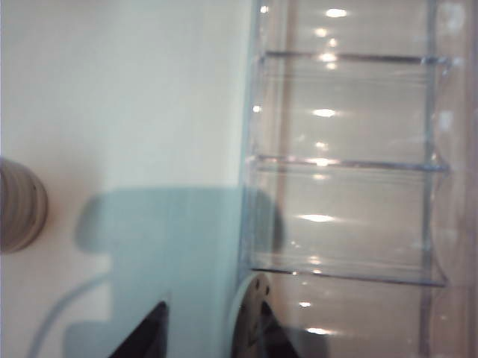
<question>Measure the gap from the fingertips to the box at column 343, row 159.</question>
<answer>7.9 centimetres.</answer>
